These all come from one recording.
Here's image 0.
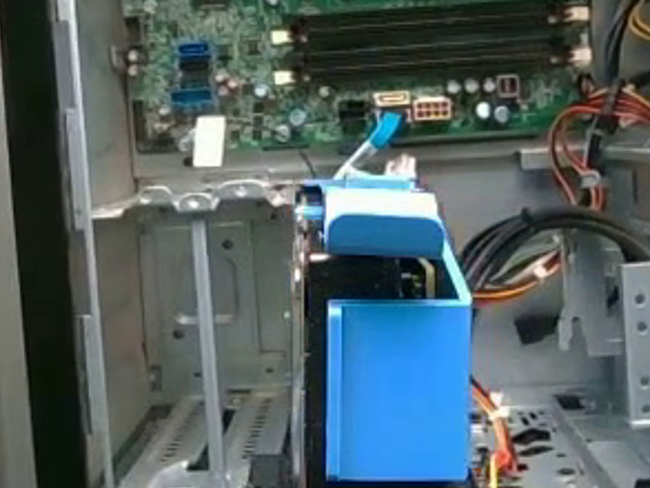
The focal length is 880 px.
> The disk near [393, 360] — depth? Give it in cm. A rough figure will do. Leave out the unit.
12
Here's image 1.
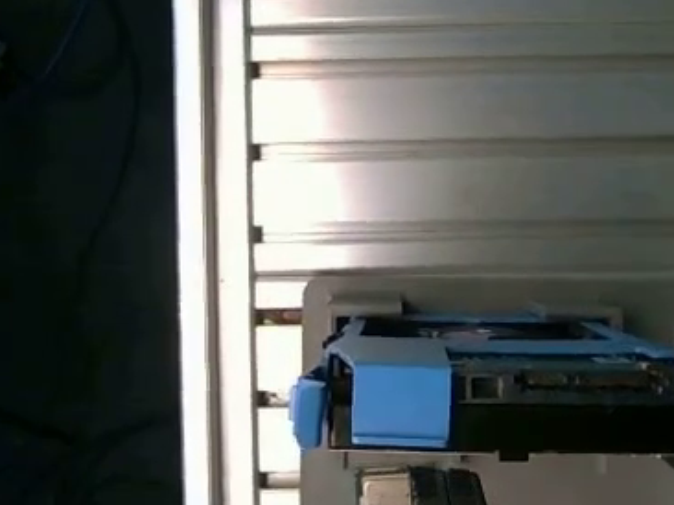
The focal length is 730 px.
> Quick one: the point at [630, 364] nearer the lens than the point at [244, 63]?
yes
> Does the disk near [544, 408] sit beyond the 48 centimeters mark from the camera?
no
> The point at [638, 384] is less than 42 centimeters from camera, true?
yes
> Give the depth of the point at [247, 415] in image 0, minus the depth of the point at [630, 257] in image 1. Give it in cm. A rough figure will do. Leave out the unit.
11
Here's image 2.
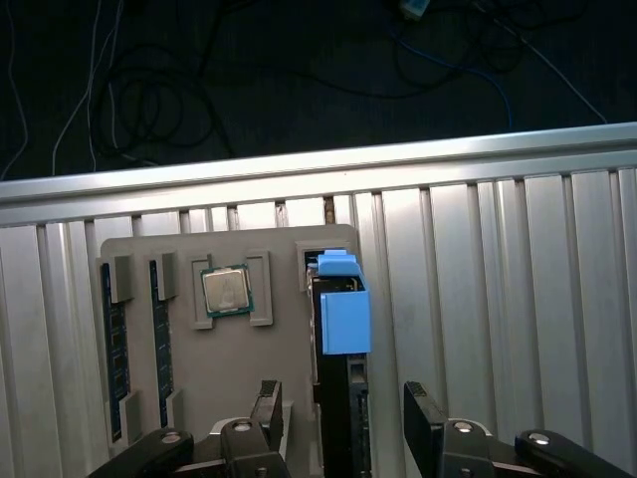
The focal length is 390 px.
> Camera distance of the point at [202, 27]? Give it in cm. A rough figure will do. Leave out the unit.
113
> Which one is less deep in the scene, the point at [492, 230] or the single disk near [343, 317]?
single disk near [343, 317]
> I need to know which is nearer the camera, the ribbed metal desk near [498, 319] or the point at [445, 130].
ribbed metal desk near [498, 319]
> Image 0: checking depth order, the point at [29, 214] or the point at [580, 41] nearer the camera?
point at [29, 214]
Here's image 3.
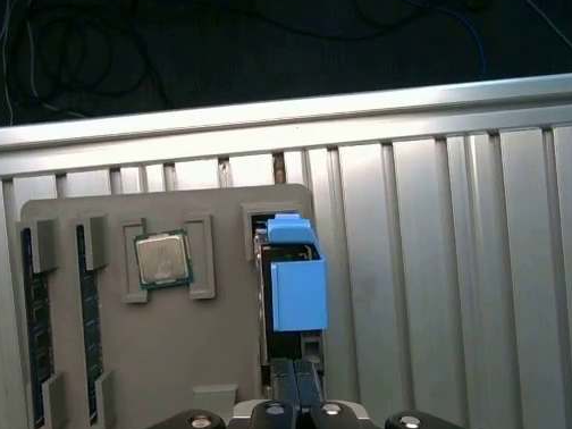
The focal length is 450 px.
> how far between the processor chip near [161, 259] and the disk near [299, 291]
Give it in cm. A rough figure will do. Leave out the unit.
16
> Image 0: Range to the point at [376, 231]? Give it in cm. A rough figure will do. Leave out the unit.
12
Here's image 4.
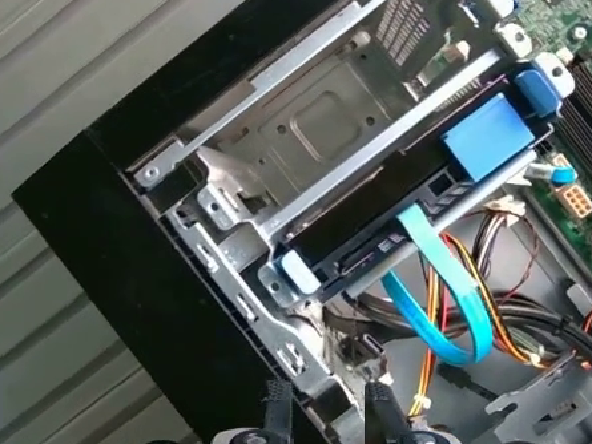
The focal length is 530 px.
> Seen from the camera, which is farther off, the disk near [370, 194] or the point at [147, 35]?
point at [147, 35]
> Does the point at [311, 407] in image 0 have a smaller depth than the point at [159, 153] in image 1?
yes
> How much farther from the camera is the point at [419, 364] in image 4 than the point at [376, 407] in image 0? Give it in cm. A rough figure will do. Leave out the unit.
23
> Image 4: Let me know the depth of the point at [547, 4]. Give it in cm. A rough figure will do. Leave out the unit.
31
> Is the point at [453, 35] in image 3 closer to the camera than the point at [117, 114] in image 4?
no
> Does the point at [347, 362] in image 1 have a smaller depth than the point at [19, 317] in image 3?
yes
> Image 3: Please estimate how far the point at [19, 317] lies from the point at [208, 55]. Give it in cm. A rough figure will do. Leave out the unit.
93
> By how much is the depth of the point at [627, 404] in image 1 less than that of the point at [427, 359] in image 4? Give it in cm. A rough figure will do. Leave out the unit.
8
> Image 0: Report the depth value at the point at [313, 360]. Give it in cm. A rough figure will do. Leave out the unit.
13
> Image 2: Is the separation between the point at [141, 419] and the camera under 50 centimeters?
yes
